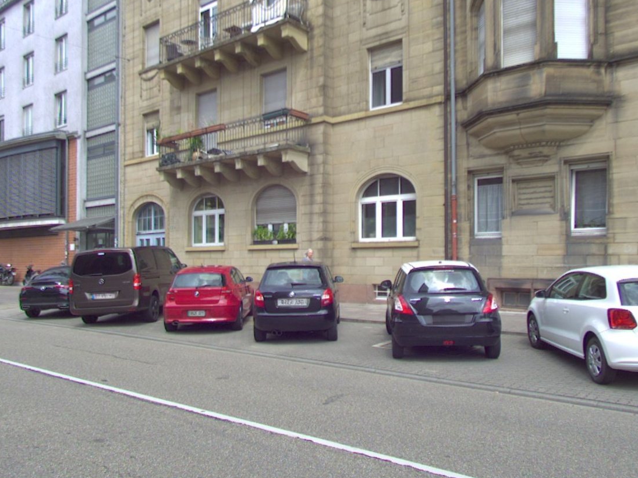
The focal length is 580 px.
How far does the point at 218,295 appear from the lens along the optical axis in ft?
40.0

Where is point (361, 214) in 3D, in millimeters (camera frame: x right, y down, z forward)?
(1225, -689, 17249)

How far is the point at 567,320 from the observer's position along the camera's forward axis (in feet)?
28.4

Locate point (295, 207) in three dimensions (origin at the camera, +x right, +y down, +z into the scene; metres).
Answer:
(-0.77, -0.98, 18.31)

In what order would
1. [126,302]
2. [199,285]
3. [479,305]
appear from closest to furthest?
[479,305] < [199,285] < [126,302]

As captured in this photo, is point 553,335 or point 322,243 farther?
point 322,243

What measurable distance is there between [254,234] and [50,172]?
18015mm

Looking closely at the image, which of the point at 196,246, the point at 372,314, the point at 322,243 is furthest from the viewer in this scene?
the point at 196,246

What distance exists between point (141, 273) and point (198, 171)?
6522 mm

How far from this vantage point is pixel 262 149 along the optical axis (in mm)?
17771

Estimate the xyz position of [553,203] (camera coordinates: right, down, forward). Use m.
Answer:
(5.42, -0.80, 13.79)

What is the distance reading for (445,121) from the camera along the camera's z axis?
50.4ft

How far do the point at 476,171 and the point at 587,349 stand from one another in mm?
7592

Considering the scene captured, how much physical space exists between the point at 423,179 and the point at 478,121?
7.28ft

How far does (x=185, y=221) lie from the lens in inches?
840

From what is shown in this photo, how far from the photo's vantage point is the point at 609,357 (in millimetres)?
7310

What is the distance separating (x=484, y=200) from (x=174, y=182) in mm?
11339

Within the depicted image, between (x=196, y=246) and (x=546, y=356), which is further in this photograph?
(x=196, y=246)

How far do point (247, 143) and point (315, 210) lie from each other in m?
3.75

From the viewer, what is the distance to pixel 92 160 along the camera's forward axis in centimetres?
2698

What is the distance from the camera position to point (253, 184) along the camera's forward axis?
753 inches

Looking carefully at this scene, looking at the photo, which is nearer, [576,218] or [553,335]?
[553,335]

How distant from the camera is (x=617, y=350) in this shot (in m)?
7.19
